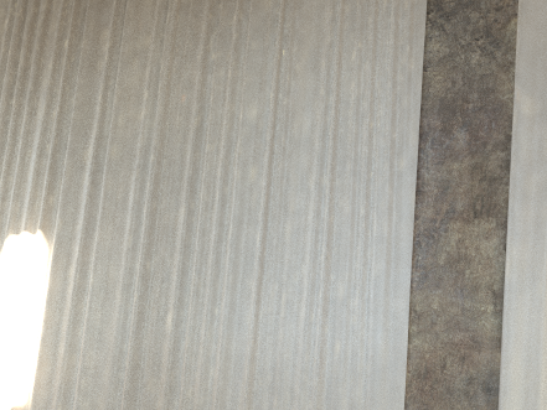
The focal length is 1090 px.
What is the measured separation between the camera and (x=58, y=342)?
38.8 feet

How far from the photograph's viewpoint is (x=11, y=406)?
38.4 ft

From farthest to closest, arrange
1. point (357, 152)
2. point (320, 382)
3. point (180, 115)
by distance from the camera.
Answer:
point (180, 115) > point (357, 152) > point (320, 382)

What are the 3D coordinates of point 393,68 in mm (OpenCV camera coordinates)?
(1245, -1404, 11449)

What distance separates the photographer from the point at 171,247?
11729 mm

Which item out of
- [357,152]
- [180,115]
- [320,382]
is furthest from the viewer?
[180,115]

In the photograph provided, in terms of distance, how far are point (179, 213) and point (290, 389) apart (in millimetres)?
2382

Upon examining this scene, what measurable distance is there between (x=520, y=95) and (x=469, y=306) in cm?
215

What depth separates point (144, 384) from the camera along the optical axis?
11333 mm

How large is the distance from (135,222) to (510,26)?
4465mm

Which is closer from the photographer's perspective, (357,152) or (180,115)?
(357,152)

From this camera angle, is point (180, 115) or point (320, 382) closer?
point (320, 382)

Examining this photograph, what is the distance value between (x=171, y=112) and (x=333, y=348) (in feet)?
11.2

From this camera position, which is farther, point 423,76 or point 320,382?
point 423,76

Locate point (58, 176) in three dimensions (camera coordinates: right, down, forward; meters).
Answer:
(-2.48, -0.32, 12.61)

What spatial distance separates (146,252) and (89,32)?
296cm

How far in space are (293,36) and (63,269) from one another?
3.61m

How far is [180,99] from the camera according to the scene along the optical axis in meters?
12.3

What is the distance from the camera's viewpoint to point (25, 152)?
12.8 m

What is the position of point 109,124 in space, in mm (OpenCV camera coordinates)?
(-1882, -917, 12593)

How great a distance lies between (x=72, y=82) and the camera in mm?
12972

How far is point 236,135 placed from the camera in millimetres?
11931

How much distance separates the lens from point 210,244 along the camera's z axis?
37.9 ft
